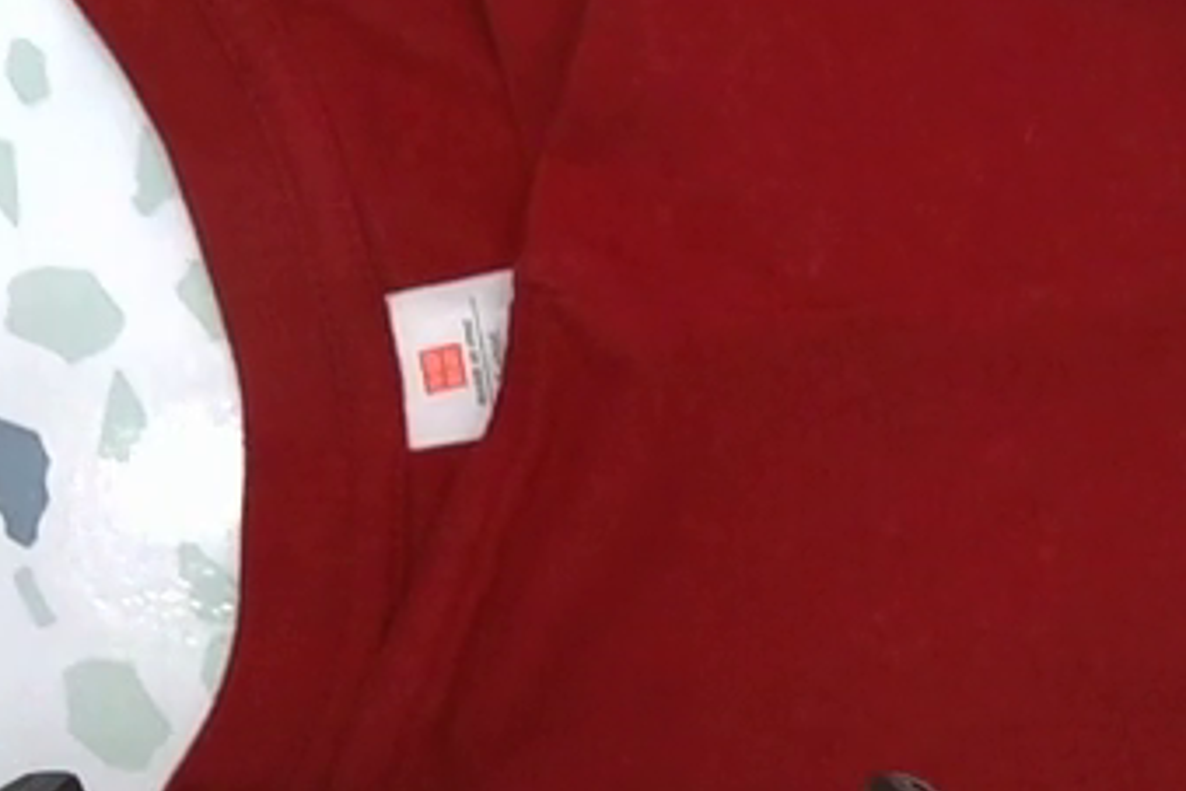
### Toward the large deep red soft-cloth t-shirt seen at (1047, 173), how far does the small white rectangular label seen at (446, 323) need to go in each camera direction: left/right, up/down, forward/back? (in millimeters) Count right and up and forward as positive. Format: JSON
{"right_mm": 91, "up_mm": 21, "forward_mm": -10}

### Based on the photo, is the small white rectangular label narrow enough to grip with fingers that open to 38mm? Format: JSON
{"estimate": true}

